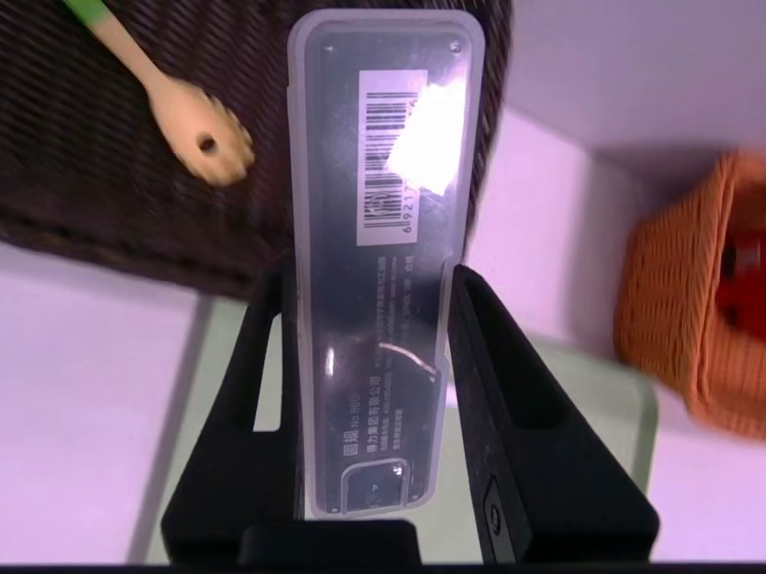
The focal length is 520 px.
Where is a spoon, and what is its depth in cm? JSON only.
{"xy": [207, 136], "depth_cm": 27.2}
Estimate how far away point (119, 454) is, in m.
0.275
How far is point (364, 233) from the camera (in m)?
0.131
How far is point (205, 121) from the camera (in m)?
0.269
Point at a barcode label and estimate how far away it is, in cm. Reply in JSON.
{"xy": [388, 86], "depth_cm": 11.8}
